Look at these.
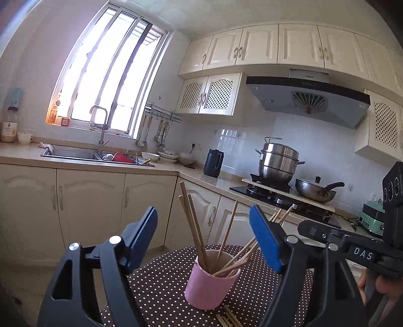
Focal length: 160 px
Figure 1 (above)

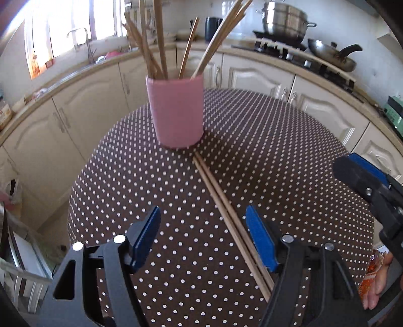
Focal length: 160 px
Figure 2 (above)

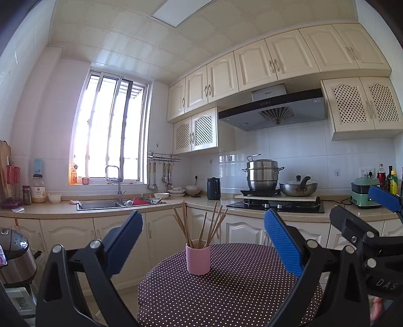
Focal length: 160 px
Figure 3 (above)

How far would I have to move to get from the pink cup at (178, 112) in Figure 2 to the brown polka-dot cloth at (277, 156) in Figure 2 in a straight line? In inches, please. Best guess: 6.7 inches.
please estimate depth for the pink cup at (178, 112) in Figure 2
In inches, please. 7.5 inches.
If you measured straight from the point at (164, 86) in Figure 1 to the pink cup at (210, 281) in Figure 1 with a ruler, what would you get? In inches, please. I get 66.4 inches.
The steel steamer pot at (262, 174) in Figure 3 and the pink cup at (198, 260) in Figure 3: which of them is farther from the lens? The steel steamer pot is more distant.
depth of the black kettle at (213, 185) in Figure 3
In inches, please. Around 60.9 inches.
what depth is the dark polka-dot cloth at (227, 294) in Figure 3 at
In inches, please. Maybe 12.8 inches.
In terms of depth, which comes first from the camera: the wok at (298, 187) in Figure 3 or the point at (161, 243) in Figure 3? The wok at (298, 187) in Figure 3 is nearer.
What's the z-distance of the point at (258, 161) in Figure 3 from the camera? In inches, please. That's 46.6 inches.
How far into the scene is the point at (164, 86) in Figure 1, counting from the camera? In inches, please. Approximately 57.3 inches.
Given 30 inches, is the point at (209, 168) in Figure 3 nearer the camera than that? no
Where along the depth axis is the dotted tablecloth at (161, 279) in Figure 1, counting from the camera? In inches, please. 10.4 inches, roughly.
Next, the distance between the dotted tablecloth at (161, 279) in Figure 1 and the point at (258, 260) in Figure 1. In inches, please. 12.0 inches or so.
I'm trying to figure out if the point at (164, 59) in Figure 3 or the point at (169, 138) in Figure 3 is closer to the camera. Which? The closer one is the point at (164, 59) in Figure 3.
